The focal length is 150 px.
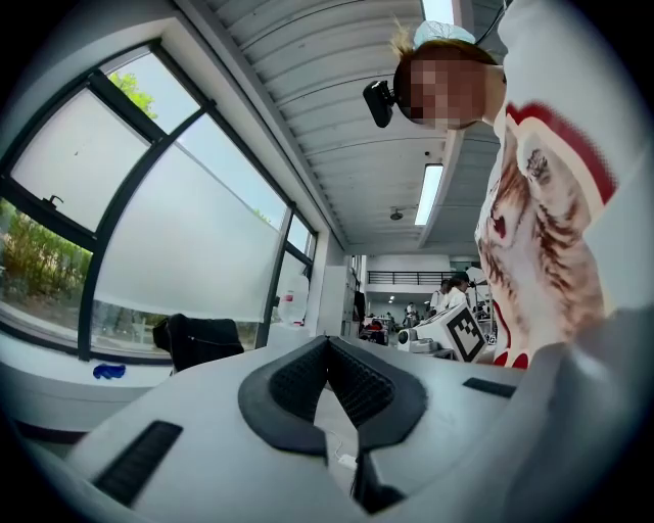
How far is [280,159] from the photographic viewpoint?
1.64 metres

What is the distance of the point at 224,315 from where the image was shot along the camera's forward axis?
4.286ft

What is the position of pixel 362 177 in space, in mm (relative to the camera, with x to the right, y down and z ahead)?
(505, -1284, 2155)

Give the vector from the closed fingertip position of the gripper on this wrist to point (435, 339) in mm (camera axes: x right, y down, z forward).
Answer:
(110, 34, 30)

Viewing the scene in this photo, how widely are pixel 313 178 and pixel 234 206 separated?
1.24 m

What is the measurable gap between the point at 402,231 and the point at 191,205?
3696 millimetres

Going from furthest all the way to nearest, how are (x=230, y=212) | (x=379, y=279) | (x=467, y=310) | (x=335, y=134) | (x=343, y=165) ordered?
1. (x=379, y=279)
2. (x=343, y=165)
3. (x=335, y=134)
4. (x=230, y=212)
5. (x=467, y=310)

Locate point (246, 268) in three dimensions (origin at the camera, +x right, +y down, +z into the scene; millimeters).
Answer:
(-927, 79, 1615)

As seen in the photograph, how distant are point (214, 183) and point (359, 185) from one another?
2.00 meters

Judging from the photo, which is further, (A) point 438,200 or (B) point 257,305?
(A) point 438,200

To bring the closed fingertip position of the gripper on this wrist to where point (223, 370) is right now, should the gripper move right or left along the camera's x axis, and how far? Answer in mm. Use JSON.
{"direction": "left", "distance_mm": 57}

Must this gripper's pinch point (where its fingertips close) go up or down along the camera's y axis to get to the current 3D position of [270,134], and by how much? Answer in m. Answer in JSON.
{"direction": "up", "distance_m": 1.467}

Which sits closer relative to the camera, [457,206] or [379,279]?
[457,206]

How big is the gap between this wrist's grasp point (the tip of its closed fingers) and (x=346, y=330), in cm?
268.8

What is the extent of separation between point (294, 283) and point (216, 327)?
783mm

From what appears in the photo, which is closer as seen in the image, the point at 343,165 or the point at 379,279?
the point at 343,165

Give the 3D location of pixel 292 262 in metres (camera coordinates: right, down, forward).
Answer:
(-0.595, 0.014, 2.480)

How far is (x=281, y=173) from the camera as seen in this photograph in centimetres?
184.3

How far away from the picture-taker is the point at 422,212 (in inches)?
84.13

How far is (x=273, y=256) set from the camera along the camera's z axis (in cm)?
203.9

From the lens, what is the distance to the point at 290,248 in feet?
7.71

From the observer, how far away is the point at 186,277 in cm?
98.9

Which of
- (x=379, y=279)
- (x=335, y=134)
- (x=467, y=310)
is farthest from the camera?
(x=379, y=279)

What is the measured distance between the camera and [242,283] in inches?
61.06

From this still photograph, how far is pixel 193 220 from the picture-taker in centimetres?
103.6

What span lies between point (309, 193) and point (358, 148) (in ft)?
3.19

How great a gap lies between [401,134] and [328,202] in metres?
1.67
